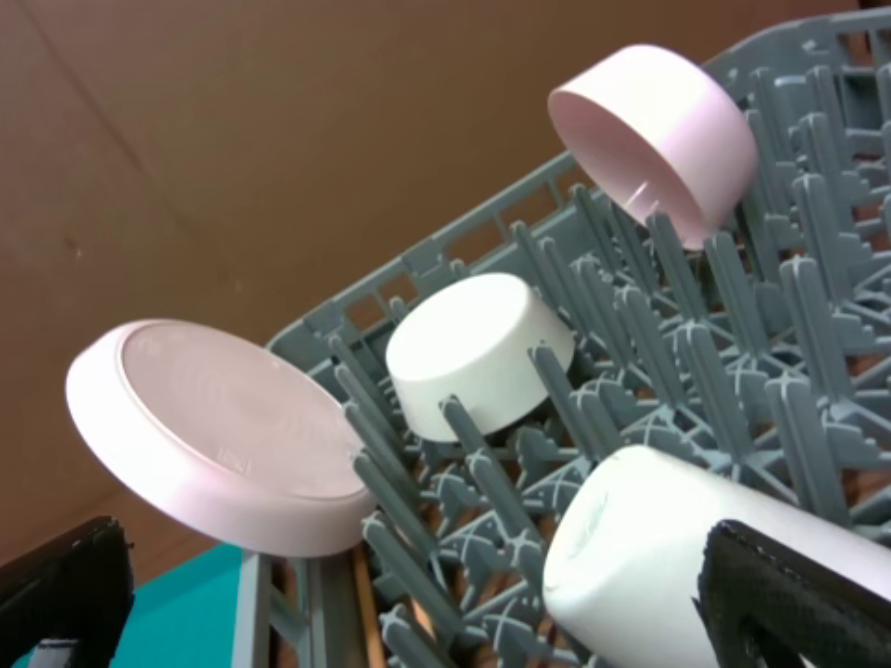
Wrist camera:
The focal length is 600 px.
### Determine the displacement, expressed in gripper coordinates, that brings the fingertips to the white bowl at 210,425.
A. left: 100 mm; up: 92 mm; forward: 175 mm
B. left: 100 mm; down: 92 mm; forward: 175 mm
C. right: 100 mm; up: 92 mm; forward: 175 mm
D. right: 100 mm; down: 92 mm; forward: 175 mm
B

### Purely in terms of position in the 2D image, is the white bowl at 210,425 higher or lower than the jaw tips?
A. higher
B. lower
A

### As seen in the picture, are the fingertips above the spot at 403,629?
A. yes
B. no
A

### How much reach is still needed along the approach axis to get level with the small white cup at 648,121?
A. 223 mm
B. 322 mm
A

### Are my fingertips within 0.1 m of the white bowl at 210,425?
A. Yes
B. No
B

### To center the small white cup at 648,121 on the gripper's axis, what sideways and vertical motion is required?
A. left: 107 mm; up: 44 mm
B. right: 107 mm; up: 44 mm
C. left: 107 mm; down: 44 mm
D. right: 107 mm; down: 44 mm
B

